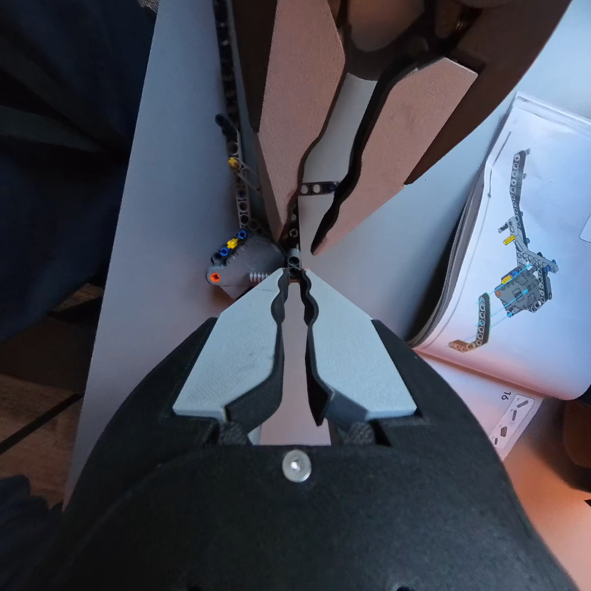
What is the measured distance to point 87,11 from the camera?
0.160m

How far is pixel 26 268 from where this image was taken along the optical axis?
0.188 m

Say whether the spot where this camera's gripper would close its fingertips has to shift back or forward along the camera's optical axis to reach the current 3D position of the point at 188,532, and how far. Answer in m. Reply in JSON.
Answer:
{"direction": "back", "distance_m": 0.111}

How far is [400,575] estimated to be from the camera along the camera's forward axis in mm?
38

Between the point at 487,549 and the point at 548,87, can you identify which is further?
the point at 548,87

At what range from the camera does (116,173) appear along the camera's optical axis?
21.7 centimetres

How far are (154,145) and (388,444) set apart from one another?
22.2cm

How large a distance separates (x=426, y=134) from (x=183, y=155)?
159 mm

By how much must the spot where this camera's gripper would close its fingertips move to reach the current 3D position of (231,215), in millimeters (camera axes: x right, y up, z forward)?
(-48, 46, 33)

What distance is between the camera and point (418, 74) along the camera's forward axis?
0.266ft

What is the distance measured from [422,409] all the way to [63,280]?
29.1 centimetres

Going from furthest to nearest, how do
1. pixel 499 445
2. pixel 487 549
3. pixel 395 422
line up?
1. pixel 499 445
2. pixel 395 422
3. pixel 487 549

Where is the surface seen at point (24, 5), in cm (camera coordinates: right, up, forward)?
(-14.4, 15.4, 13.2)

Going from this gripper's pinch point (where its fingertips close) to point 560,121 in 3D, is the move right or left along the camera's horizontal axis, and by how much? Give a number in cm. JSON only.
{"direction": "right", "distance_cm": 17.9}

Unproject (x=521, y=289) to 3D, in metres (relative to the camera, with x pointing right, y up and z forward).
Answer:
(0.156, 0.004, 0.171)

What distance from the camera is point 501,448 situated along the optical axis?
0.220 m

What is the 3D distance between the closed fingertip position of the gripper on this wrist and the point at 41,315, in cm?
24.2

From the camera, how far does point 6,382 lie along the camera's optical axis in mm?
1107

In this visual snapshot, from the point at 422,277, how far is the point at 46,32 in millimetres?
283

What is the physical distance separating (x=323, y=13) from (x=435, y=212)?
0.146 m

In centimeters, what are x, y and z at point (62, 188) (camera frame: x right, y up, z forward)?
(-17.9, 8.2, 19.1)

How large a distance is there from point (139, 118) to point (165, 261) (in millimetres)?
99

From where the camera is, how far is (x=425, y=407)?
0.065 m

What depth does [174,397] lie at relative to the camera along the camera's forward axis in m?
0.067

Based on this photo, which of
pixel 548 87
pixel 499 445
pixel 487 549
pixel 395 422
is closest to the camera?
pixel 487 549

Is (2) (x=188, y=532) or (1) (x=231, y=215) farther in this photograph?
(1) (x=231, y=215)
